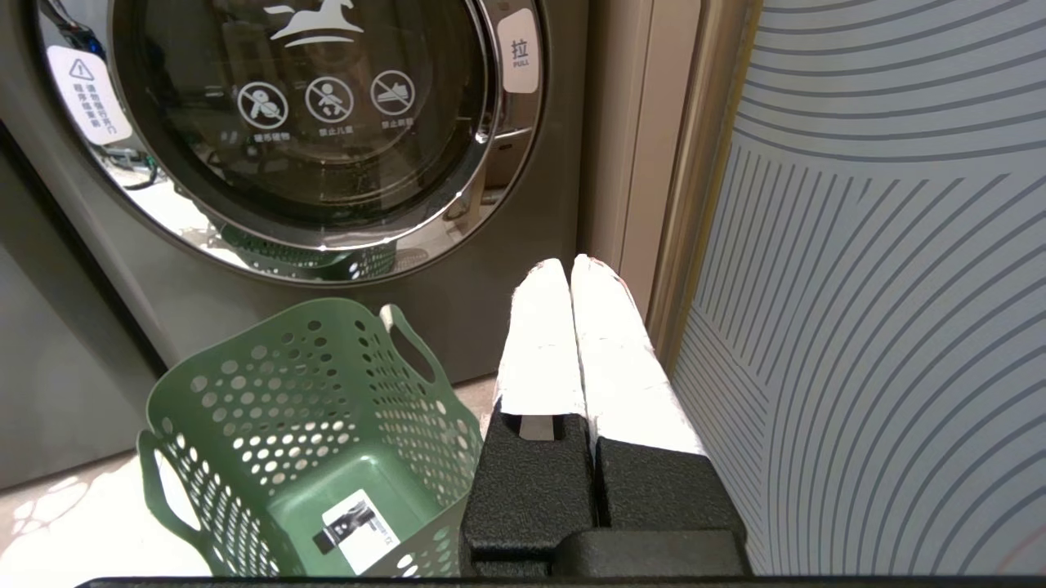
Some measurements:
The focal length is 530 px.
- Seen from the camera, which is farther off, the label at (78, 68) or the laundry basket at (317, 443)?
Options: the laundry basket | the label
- the laundry basket
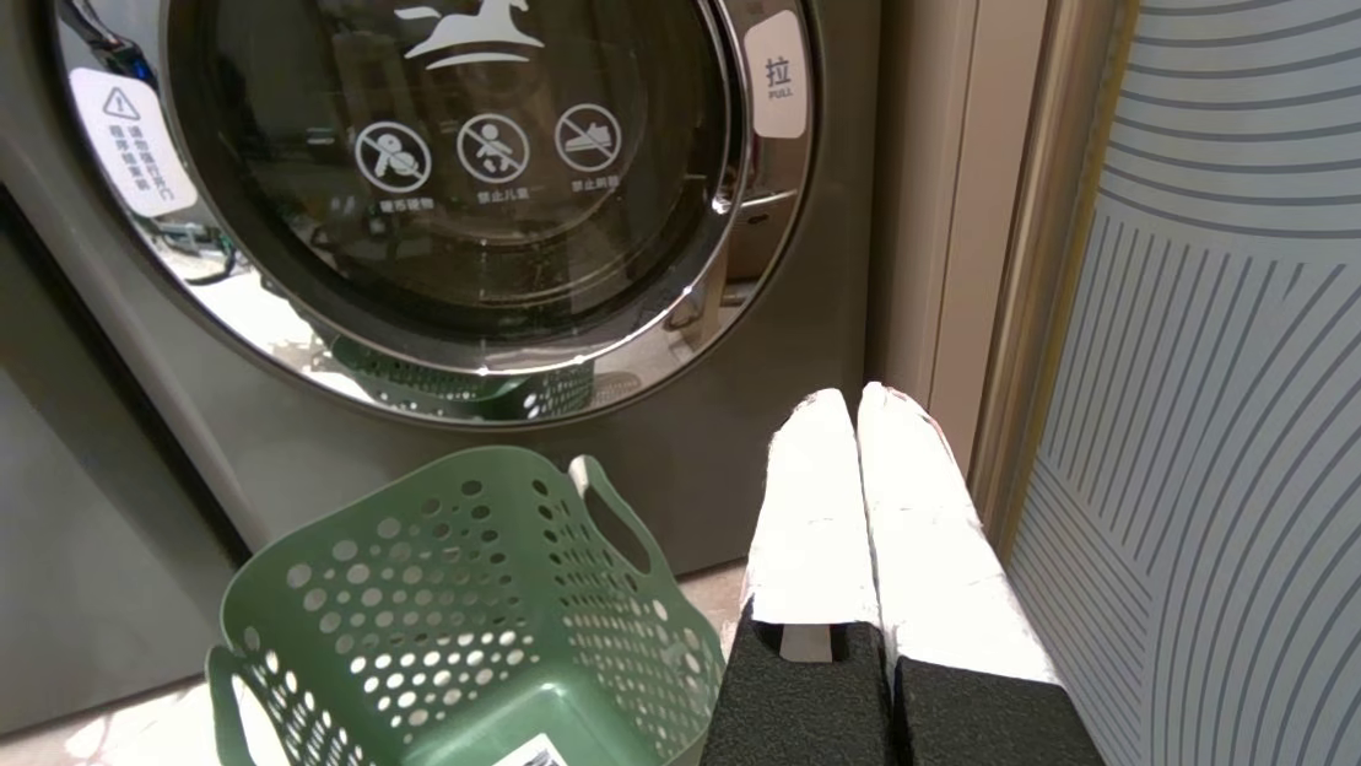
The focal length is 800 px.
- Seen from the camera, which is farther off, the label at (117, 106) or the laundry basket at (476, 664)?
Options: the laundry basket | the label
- the laundry basket
